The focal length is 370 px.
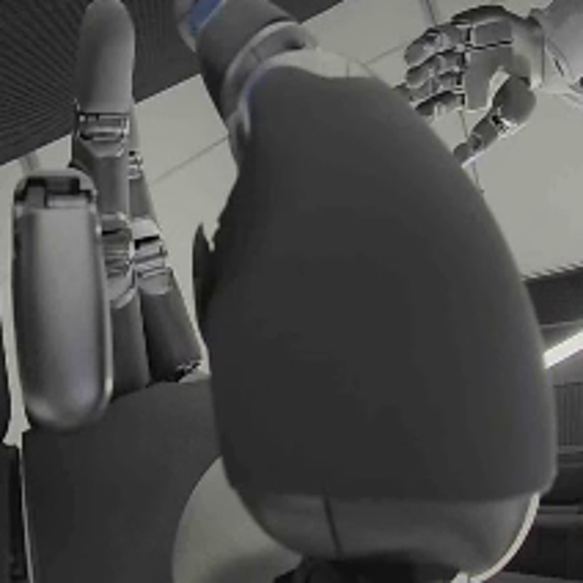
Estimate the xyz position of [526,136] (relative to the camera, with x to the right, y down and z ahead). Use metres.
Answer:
(0.987, -0.438, 1.333)

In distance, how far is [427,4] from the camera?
4.033 feet

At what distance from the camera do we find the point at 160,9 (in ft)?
1.112

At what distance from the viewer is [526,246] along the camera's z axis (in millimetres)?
1493

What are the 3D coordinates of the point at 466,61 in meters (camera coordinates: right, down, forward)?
(0.193, -0.179, 0.341)

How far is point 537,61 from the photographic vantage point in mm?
326

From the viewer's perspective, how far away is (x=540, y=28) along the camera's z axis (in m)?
0.313

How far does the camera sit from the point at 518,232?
1.478 meters

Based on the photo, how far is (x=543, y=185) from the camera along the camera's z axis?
54.81 inches

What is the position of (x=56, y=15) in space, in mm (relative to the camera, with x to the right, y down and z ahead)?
(-183, -168, 213)

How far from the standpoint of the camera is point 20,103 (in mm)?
344

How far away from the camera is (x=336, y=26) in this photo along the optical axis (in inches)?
52.20
